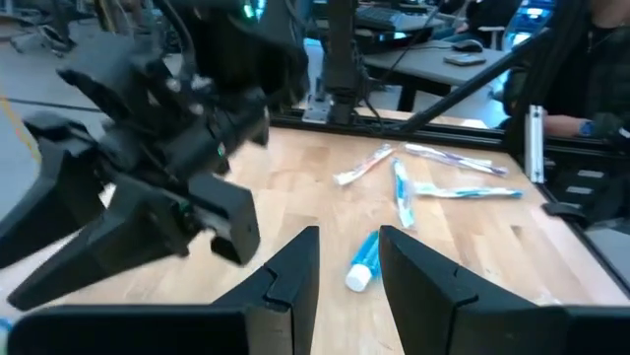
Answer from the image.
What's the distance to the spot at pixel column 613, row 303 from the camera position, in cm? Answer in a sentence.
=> The spot at pixel column 613, row 303 has a depth from the camera of 35.8 centimetres.
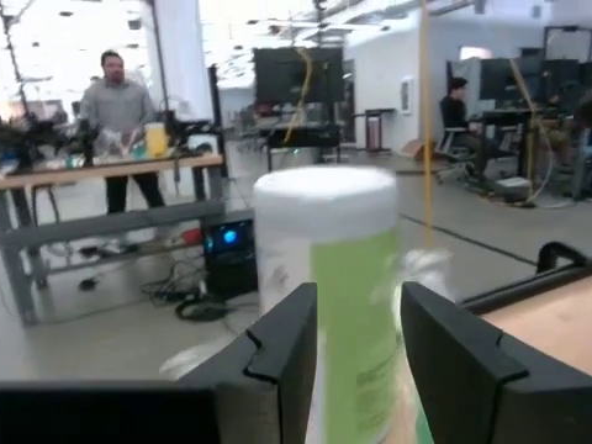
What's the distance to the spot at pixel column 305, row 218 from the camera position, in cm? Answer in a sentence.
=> The spot at pixel column 305, row 218 has a depth from the camera of 25.4 centimetres.
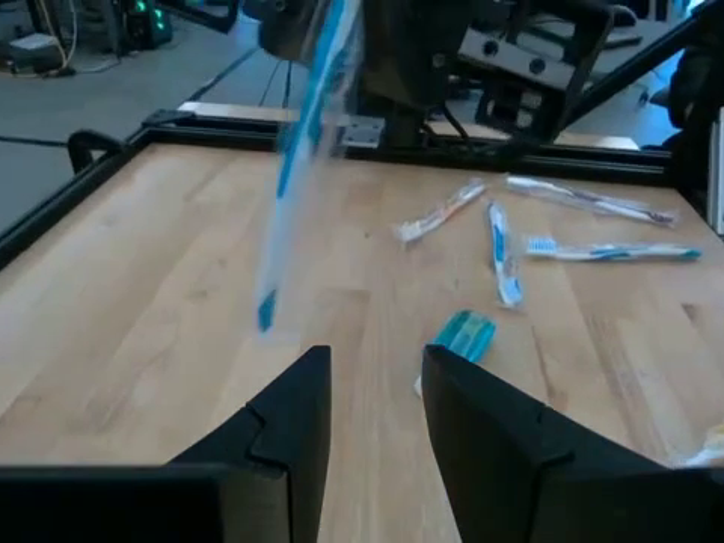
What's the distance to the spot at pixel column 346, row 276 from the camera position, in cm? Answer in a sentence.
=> The spot at pixel column 346, row 276 has a depth from the camera of 46.0 centimetres.
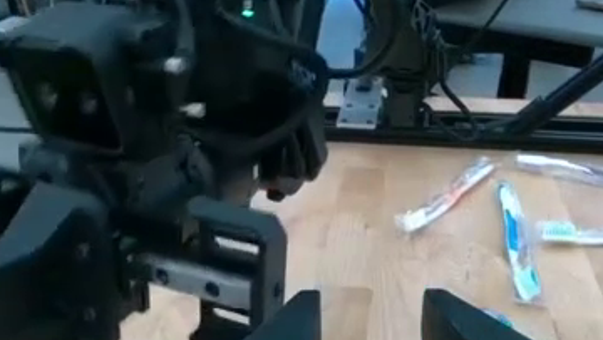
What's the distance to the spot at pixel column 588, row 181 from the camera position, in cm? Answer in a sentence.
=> The spot at pixel column 588, row 181 has a depth from the camera of 58.3 centimetres.
